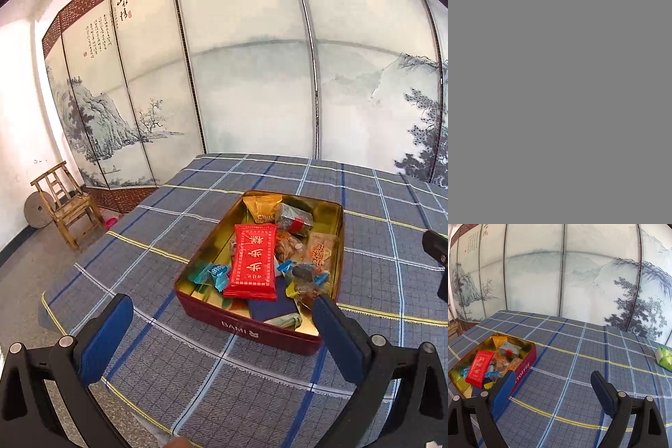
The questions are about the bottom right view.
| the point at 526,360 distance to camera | 25.9 cm |
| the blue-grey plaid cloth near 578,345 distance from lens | 40.3 cm |
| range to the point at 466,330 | 140.0 cm |
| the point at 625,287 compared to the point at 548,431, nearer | The point at 548,431 |
